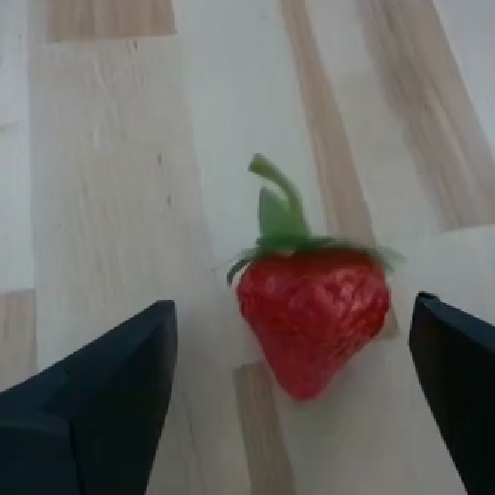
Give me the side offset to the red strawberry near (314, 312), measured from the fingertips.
0.4 cm right
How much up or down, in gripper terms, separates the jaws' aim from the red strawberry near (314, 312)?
0.7 cm up
